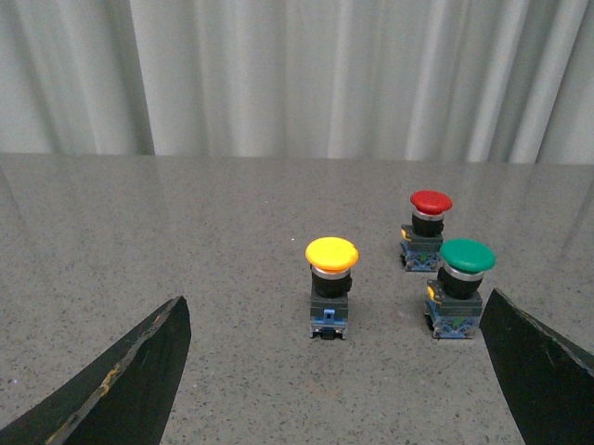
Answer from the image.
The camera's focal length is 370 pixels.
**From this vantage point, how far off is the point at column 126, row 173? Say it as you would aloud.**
sixty-one centimetres

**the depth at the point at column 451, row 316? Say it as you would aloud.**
twenty-nine centimetres

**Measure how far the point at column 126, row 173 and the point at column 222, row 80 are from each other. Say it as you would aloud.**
twenty-three centimetres

